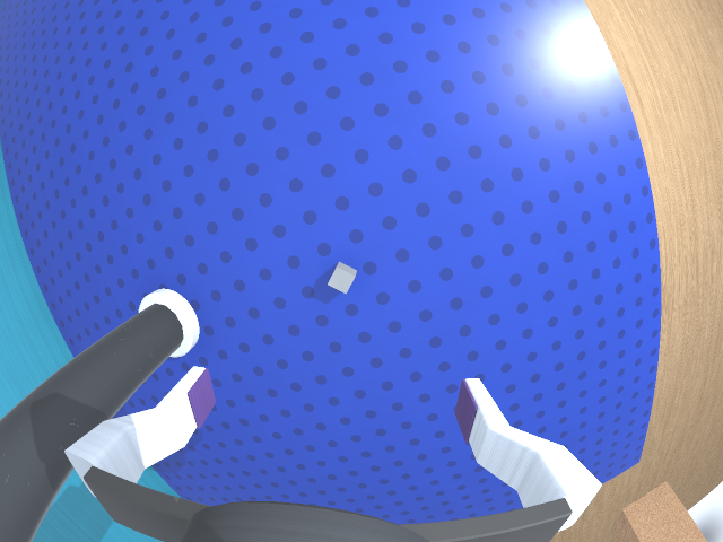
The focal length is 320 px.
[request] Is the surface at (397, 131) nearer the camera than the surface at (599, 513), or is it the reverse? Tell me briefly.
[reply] That's the surface at (397, 131).
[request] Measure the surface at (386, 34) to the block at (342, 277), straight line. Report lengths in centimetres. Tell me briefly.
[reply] That's roughly 25.5 cm.
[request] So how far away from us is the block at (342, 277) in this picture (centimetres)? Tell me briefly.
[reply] Around 31.7 cm.
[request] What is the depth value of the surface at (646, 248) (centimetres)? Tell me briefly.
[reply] Estimated at 30.6 cm.
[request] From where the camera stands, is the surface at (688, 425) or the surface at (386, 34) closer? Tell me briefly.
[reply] Should be the surface at (386, 34).
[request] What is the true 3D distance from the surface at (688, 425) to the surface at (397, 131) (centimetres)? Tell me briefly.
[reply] Around 268.1 cm.
